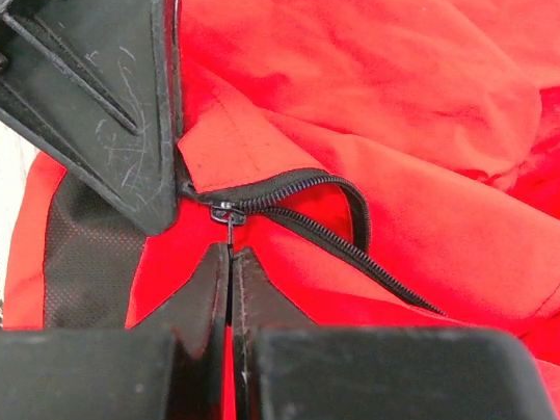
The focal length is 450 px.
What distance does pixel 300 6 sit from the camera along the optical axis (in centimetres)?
31.6

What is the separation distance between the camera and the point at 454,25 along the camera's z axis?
1.016 feet

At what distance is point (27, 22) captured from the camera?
11.9 centimetres

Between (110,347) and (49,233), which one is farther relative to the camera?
(49,233)

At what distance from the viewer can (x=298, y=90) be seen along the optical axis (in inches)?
12.71

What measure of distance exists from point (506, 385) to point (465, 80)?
0.32 meters

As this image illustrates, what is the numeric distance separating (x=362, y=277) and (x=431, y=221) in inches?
2.63

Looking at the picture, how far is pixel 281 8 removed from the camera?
1.035 ft

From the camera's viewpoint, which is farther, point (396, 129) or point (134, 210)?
point (396, 129)

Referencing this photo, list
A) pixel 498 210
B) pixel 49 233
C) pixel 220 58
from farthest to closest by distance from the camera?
pixel 220 58 → pixel 49 233 → pixel 498 210

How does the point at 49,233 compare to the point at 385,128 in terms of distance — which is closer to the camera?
the point at 49,233

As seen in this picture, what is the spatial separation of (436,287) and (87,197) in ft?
0.70

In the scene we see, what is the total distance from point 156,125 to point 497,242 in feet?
0.60

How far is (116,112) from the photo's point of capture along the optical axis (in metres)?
0.13

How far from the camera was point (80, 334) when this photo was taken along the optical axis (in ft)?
0.11

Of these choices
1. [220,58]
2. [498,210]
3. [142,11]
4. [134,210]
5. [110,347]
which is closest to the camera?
[110,347]

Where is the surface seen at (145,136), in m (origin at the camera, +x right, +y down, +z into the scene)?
(-0.043, -0.023, 0.139)

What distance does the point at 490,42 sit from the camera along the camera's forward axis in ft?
1.02

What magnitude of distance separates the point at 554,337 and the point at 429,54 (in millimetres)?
189

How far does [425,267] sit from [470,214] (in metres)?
0.04

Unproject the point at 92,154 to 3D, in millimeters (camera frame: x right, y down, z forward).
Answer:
(-61, -18, 140)

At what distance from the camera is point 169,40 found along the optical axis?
13.0cm

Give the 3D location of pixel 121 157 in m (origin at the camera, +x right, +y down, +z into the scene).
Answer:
(-0.052, -0.017, 0.141)
